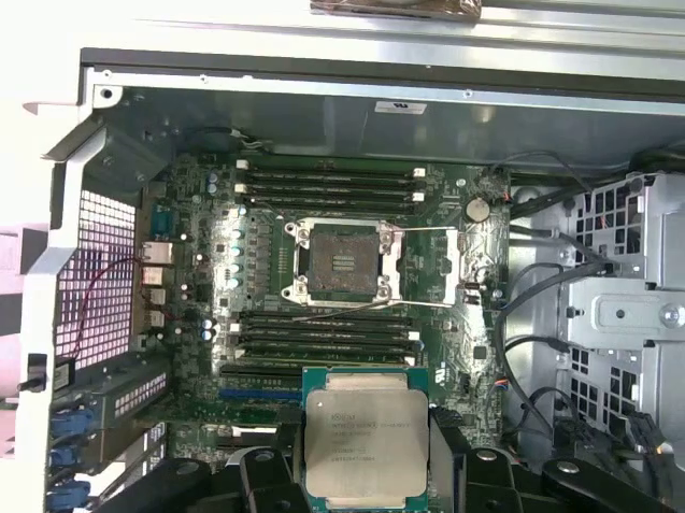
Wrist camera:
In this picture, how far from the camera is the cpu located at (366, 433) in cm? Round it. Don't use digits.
Fourteen centimetres
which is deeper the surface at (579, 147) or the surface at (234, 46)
The surface at (234, 46)
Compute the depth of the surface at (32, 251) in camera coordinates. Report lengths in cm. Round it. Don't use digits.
Thirty-five centimetres
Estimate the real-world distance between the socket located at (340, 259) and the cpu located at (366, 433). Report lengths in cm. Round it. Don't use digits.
Twenty-three centimetres
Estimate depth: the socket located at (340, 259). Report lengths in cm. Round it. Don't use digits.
Thirty-seven centimetres
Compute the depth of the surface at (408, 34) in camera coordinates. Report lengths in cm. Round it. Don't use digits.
Forty centimetres
